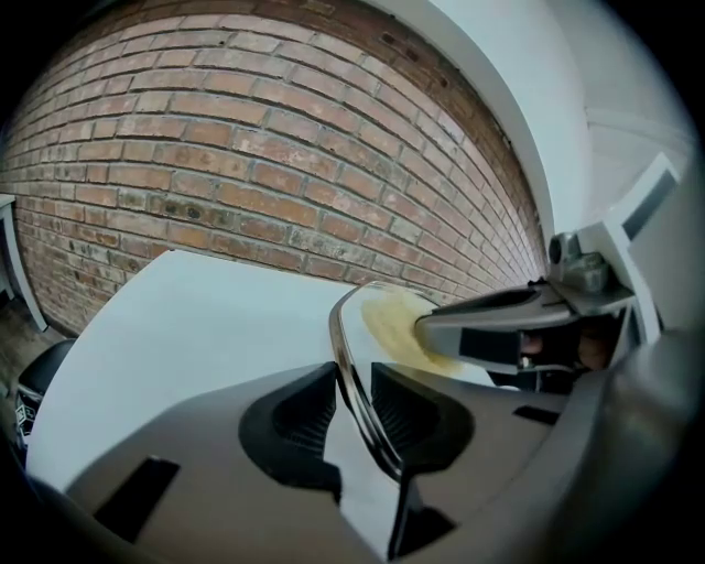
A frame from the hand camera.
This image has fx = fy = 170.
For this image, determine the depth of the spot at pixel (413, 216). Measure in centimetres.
45.9cm
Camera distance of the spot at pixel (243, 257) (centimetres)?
37.0cm
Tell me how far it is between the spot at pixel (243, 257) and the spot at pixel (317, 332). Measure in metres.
0.297m
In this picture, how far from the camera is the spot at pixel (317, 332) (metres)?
0.220m
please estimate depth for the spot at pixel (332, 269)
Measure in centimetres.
46.5cm
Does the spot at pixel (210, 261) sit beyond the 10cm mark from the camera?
Yes
